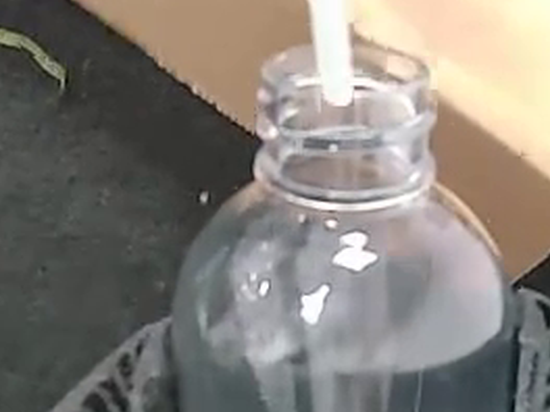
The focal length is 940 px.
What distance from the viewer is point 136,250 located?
0.671ft

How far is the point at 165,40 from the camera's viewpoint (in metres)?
0.22

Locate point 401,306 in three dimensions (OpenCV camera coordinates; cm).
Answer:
(1.4, 1.1, 10.3)

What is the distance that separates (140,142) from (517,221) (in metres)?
0.09

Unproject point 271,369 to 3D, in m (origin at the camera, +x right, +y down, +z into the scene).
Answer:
(0.000, 0.018, 0.103)

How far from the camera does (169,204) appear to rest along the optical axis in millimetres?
211

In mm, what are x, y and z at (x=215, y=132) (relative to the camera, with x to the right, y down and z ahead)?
(-14, -17, 223)

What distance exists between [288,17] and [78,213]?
0.06 metres

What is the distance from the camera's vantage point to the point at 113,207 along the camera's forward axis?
8.19 inches

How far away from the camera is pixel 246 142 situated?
8.79 inches

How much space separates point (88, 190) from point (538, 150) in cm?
9.5

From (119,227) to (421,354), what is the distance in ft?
0.38

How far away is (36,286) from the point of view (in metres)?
0.20

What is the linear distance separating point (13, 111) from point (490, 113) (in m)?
0.10

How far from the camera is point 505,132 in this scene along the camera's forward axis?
0.593ft

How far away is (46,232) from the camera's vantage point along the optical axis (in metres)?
0.20

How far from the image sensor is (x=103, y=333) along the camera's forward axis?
195 mm
